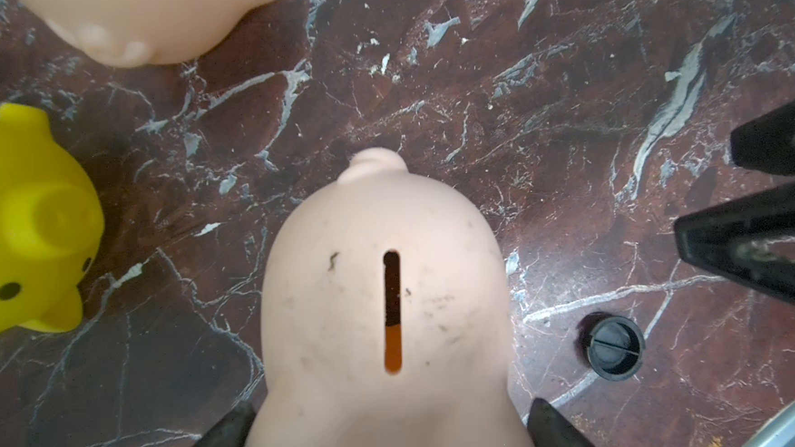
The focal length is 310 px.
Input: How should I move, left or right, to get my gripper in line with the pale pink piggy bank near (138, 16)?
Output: Hmm, left.
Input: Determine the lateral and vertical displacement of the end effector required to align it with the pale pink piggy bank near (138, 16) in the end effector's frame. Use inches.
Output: Shift 4 in to the left and 4 in up.
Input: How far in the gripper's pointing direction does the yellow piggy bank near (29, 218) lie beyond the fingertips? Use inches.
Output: 2 in in the pointing direction.
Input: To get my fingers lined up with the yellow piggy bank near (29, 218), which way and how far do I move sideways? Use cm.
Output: Probably 14 cm to the left.
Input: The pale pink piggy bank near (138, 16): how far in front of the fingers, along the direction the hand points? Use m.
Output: 0.09 m.
